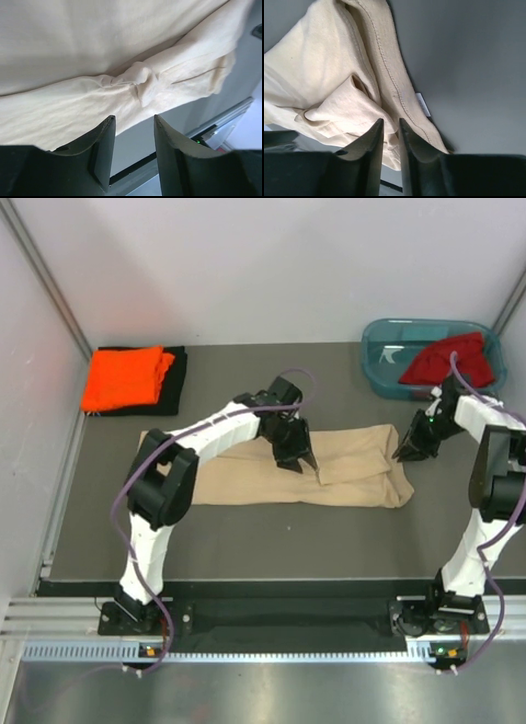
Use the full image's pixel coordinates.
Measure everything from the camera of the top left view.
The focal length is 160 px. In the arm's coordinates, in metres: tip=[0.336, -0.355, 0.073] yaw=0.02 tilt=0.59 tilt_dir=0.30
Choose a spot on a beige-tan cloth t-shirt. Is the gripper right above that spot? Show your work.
Beige-tan cloth t-shirt: pixel (102, 49)
Going straight down, the gripper lands at: (112, 93)
Gap right in the image ≈ -0.003 m
Gap up in the image ≈ 0.051 m
Image right, in the arm's axes = (cos(yaw), sin(yaw)) = (cos(0.02), sin(0.02)) = (1.000, 0.020)
Image up, in the arm's axes = (-sin(yaw), cos(yaw)) = (-0.020, 1.000)
Move = gap right × image right + gap up × image up = -0.003 × (1.000, 0.020) + 0.051 × (-0.020, 1.000) = (-0.004, 0.051) m
New position = tip + move = (0.336, -0.355) + (-0.004, 0.051) = (0.332, -0.304) m
Length of the move = √((-0.004)² + 0.051²) = 0.051 m
Lined up (within 0.02 m)? 0.051 ≥ 0.02, so no
